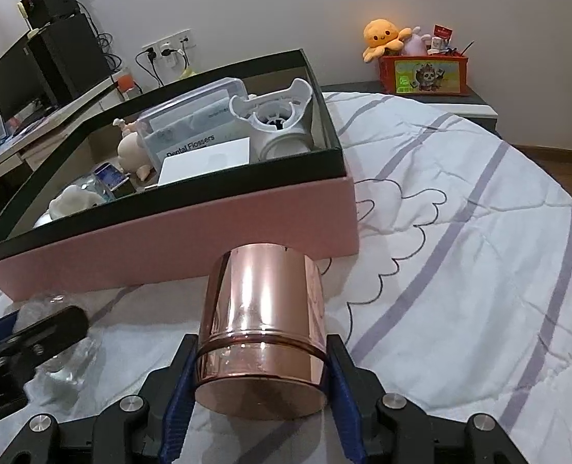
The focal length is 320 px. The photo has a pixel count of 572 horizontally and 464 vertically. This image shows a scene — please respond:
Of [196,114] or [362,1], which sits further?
[362,1]

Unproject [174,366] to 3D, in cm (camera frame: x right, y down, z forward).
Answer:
(-3.3, 4.0, 8.6)

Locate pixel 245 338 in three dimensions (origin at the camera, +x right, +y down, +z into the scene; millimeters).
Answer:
(-12, 31, 88)

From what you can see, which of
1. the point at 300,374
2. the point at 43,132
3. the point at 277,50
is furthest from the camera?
the point at 277,50

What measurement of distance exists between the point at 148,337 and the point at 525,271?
194 mm

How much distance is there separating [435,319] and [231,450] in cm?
9.9

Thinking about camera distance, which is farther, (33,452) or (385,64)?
(385,64)

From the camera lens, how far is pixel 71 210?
16.8 centimetres

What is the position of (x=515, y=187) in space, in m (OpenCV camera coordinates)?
(0.149, -0.033, 0.166)

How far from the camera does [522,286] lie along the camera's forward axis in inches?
4.68

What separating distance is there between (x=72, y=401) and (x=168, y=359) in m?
0.063

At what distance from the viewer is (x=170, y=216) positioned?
0.139 m

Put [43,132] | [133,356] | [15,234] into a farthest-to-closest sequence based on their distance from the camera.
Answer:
[43,132], [15,234], [133,356]

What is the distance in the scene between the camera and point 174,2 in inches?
40.35

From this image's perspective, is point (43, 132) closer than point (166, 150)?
No

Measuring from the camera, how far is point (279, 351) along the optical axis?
85mm

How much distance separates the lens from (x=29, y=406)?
119 millimetres

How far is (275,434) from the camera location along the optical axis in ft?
0.332

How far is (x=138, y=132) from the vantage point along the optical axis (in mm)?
223

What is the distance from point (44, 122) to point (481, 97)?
183.7cm

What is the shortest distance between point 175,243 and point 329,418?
0.351ft

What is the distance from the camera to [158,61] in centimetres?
120.9
